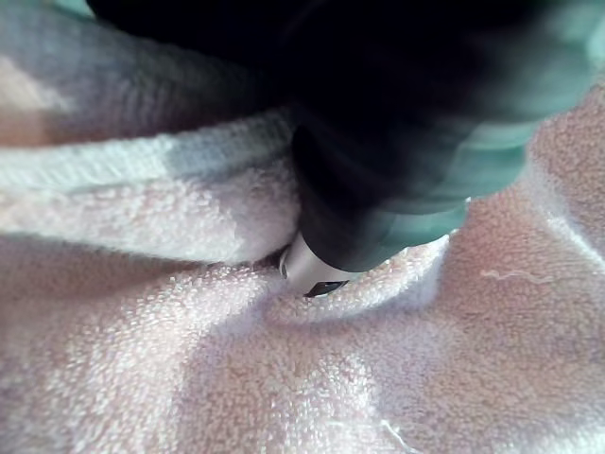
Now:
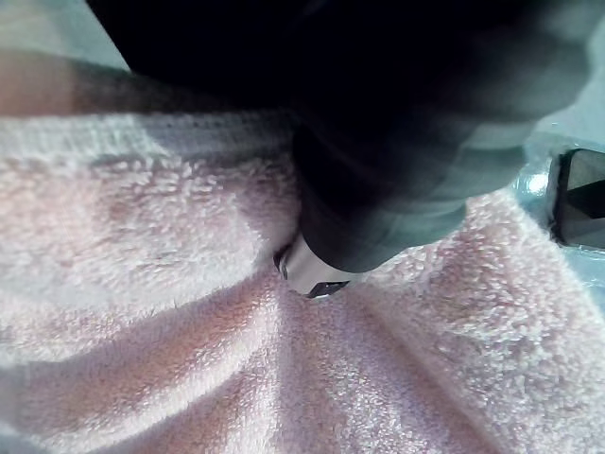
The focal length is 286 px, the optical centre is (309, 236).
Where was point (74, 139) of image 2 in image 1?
moved
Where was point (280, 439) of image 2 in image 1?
out of view
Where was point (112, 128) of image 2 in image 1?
moved
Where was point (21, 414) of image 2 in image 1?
out of view
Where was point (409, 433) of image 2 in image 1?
out of view
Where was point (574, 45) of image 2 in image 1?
on the gripper
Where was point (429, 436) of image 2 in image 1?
out of view
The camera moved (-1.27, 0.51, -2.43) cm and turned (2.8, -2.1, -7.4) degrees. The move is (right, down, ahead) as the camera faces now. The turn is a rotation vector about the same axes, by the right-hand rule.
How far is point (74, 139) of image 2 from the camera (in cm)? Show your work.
In image 1: it moved, so can't triangulate
Depth by eye: about 9.0 cm
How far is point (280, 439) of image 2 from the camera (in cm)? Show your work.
In image 1: out of view, so can't triangulate
Depth by eye: about 11.1 cm
